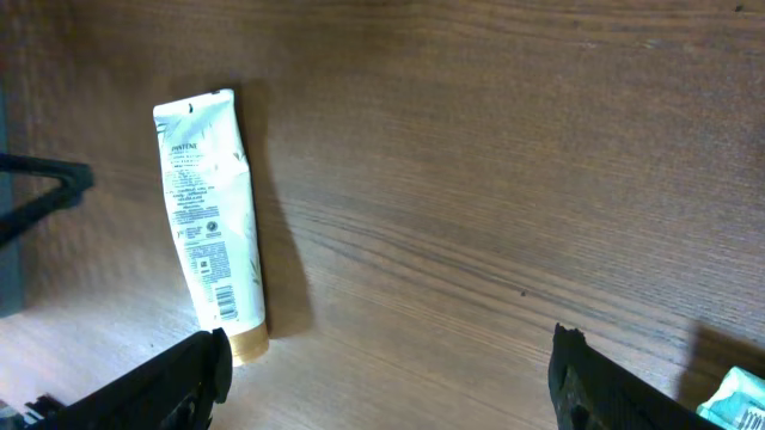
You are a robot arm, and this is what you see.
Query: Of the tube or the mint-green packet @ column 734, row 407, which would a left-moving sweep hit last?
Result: the tube
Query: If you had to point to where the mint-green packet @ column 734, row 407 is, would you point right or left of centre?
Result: right
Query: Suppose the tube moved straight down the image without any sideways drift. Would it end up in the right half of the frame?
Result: no
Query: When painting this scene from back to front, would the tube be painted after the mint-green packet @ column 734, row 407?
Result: no
